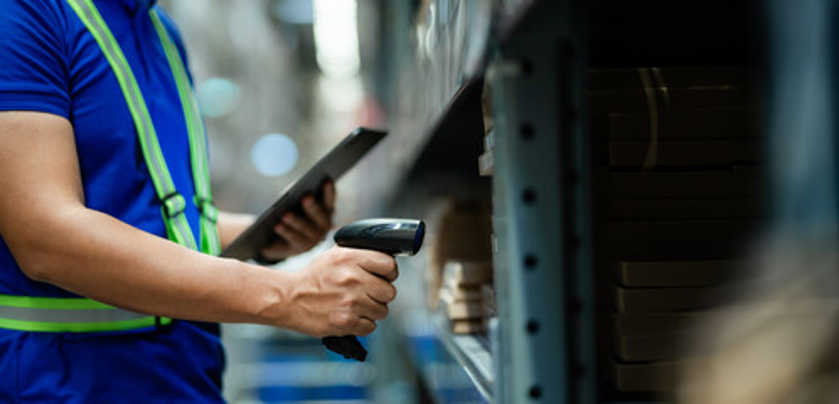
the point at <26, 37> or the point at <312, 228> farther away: point at <312, 228>
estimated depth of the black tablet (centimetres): 127.0
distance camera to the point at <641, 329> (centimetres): 97.7
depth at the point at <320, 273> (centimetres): 102.2
